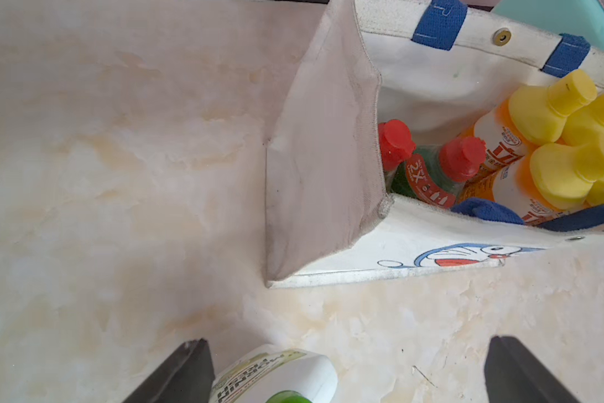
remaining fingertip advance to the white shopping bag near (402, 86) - 10 in
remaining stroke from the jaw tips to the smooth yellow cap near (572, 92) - 9 in
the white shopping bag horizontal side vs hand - right
